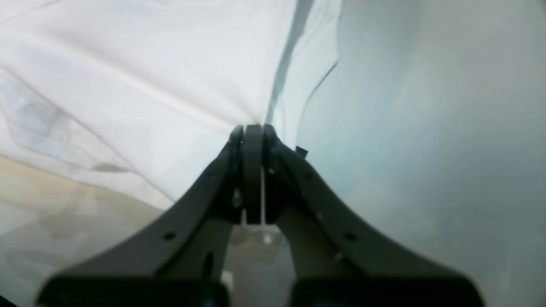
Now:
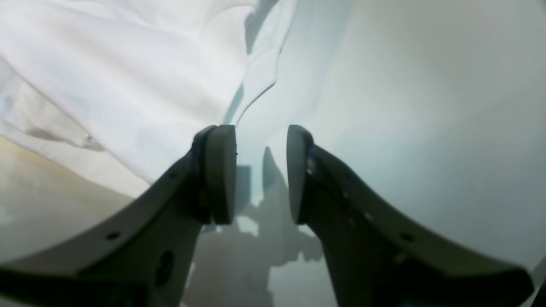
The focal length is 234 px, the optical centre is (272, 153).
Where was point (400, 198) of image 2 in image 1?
[409, 151]
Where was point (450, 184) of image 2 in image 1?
[476, 125]
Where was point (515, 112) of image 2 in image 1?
out of view
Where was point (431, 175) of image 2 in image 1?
[448, 117]
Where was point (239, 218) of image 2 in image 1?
hidden
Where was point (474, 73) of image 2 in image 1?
out of view
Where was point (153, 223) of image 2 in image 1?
on the gripper
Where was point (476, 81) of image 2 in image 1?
out of view
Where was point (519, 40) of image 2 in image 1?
out of view
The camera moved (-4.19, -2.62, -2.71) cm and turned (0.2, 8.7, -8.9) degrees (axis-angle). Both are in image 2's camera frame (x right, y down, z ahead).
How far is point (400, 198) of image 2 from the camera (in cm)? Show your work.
Match in image 1: (409, 151)
Lens distortion: small
With the camera's turn undone = (409, 151) rotated by (-0.2, -8.7, 8.9) degrees = (364, 169)
Disparity in x = 364 - 400 = -36 px
Pixels from centre = 364 - 272 = 92 px
Depth = (focal length · move right - pixels from centre · move ahead) / disparity = (234 · (-4.19) - 92 · (-2.71)) / (-36) = (-980.46 - (-249.32)) / (-36) = -731.14 / (-36) = 20.3 cm
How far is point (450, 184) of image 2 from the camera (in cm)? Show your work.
Match in image 1: (476, 125)
Lens distortion: small
With the camera's turn undone = (476, 125) rotated by (-0.2, -8.7, 8.9) degrees = (422, 155)
Disparity in y = 155 - 184 = -29 px
Pixels from centre = 155 - 153 = 2 px
Depth = (focal length · move down - pixels from centre · move ahead) / disparity = (234 · (-2.62) - 2 · (-2.71)) / (-29) = (-613.08 - (-5.42)) / (-29) = -607.66 / (-29) = 21.0 cm
